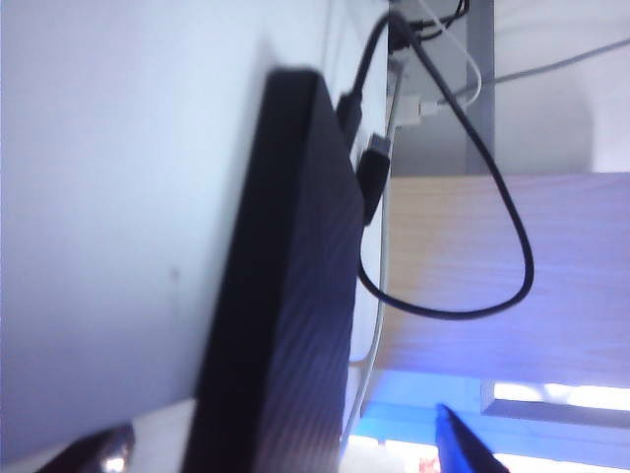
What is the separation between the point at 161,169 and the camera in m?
0.073

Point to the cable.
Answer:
(505, 197)

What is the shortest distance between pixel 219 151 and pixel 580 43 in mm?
631

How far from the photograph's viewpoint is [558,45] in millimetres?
573

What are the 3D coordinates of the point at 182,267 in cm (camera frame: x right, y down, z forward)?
(-2.5, 0.5, 8.0)

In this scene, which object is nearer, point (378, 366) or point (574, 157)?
point (378, 366)

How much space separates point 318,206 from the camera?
119 millimetres

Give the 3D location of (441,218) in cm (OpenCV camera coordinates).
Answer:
(12.3, -2.0, 46.4)

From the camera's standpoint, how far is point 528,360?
0.430 m

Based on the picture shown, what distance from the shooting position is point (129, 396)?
6.9 centimetres

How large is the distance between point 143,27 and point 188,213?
0.100ft

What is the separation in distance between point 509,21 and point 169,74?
0.639 m

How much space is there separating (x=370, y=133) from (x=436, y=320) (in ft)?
0.806

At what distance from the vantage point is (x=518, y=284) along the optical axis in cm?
43.9

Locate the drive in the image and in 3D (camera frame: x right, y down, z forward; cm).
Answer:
(286, 286), at (-0.8, 1.1, 9.8)

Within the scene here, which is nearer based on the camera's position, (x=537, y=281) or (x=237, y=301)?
(x=237, y=301)

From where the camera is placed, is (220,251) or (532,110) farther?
(532,110)

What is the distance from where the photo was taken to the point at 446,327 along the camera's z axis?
451mm

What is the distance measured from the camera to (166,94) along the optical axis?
0.073 metres
